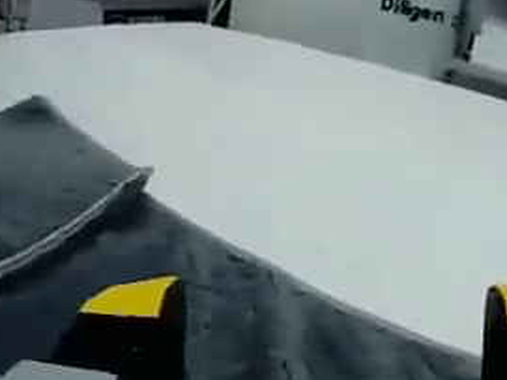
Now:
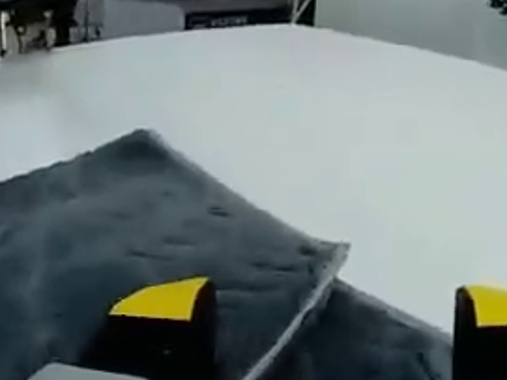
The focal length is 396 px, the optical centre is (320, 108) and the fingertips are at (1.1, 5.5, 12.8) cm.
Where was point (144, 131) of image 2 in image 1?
[40, 98]
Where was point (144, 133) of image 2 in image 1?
[41, 100]
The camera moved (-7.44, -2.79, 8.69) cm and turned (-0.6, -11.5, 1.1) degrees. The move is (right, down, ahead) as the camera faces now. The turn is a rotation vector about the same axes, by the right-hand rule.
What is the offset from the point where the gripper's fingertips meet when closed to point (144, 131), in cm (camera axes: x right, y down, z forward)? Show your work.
In image 1: (40, 98)
Lens distortion: too large to triangulate
Depth by eye ~ 29.5 cm
Right of the camera ~ -14.1 cm
Down from the camera ~ 1.9 cm
Offset = (right, down, depth) - fingertips = (-14.1, 1.9, 29.5) - (1.1, 5.5, 12.8) = (-15.2, -3.6, 16.7) cm
Between the fingers? no
